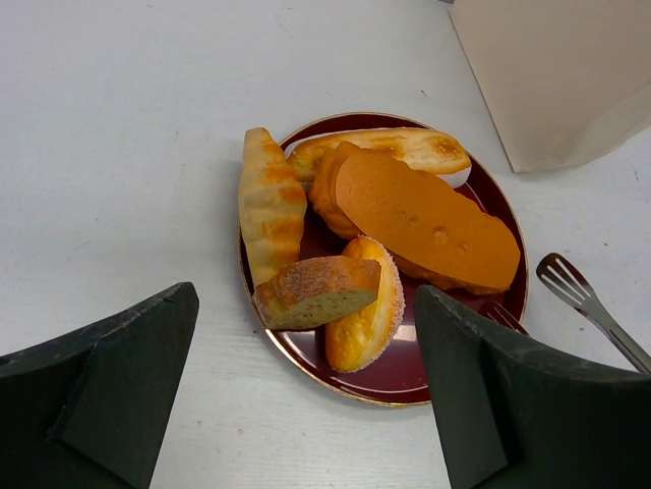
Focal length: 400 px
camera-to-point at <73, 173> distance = 375 mm
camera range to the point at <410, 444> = 364 mm
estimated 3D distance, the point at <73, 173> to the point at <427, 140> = 353 mm
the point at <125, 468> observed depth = 97 mm
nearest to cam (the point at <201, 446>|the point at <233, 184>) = The point at <201, 446>
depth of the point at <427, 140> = 420 mm
